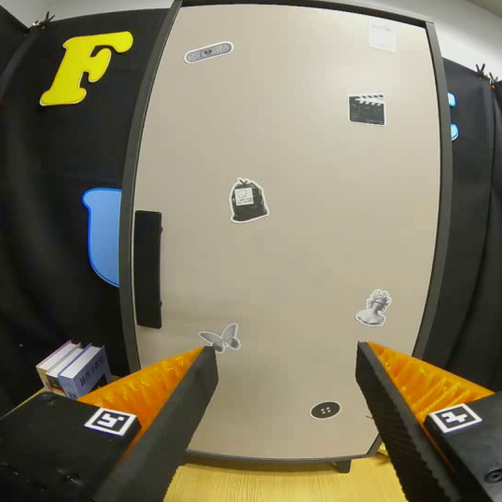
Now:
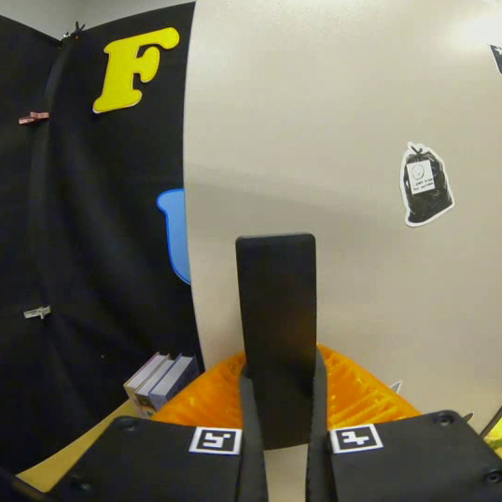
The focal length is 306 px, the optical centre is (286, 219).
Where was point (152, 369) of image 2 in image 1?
[63, 355]
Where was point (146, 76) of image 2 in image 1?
[93, 76]
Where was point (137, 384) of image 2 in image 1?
[48, 367]
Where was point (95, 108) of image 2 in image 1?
[42, 101]
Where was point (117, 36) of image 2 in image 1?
[78, 33]
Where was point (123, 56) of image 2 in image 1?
[78, 53]
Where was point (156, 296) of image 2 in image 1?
[71, 288]
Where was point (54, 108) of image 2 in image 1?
[5, 95]
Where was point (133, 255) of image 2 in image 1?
[54, 245]
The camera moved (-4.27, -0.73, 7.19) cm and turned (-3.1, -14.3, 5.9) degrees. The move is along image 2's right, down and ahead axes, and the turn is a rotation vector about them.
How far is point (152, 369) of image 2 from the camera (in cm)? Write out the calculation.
In image 1: (63, 355)
Lens distortion: too large to triangulate
Estimated depth ≈ 44.8 cm
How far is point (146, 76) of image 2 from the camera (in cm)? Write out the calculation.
In image 1: (93, 76)
Lens distortion: too large to triangulate
Estimated depth ≈ 72.0 cm
